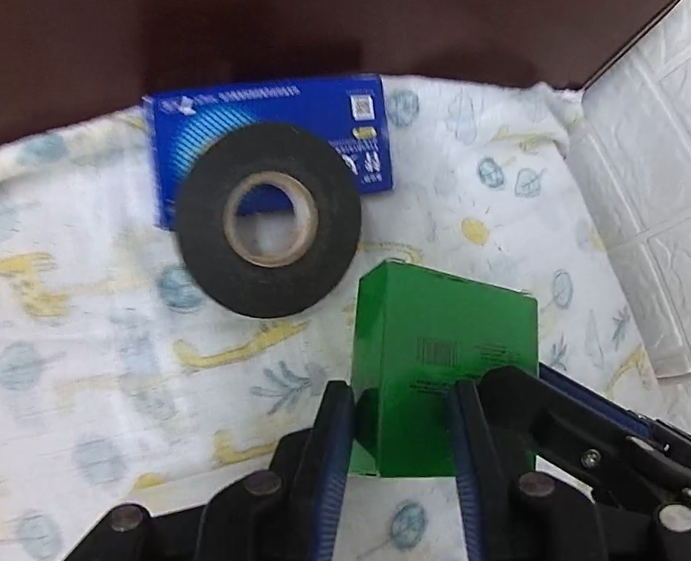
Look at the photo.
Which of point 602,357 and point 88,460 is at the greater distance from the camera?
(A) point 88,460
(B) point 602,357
(B)
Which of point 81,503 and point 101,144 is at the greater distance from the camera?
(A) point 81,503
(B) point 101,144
(B)
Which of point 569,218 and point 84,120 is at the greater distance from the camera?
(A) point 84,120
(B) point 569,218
(B)
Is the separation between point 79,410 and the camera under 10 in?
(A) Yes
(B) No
(A)
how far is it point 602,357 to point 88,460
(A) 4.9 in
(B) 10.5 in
(B)
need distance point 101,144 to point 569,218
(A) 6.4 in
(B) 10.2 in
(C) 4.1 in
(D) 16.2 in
(B)
